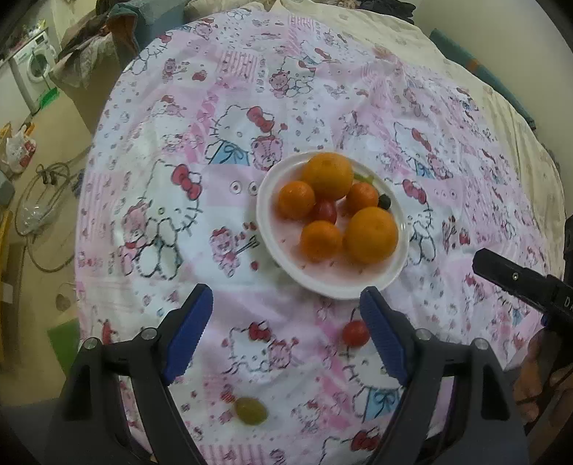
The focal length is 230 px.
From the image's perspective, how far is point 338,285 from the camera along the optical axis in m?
0.233

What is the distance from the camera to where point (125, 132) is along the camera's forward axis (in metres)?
0.259

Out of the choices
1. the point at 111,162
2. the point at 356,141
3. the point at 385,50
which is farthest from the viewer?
the point at 385,50

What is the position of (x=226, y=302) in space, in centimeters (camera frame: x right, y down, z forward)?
(-5.9, 6.8, 20.6)

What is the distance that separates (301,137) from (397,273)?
0.229 m

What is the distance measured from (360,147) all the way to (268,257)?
235 millimetres

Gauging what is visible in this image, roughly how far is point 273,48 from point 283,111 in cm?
23.4

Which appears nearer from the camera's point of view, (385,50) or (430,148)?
(430,148)

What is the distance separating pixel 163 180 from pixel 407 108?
0.497 meters

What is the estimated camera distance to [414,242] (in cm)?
27.8

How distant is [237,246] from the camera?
0.234 m

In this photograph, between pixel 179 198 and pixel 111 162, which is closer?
pixel 179 198

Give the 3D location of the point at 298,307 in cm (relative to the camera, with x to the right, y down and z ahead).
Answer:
(1.2, 7.8, 22.7)

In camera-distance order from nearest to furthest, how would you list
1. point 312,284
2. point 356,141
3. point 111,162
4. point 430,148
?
point 312,284, point 111,162, point 356,141, point 430,148

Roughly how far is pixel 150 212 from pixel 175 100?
0.671 feet

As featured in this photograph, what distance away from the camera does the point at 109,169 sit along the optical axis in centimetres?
24.4

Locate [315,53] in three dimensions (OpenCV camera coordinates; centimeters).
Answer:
(7.5, -45.7, 43.7)

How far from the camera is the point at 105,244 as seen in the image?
21.2cm

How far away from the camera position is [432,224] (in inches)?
11.43

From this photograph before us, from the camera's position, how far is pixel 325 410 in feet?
0.575

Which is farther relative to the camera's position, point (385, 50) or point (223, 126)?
point (385, 50)

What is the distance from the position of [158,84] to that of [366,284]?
0.442 metres

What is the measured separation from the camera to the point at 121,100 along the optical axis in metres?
0.240
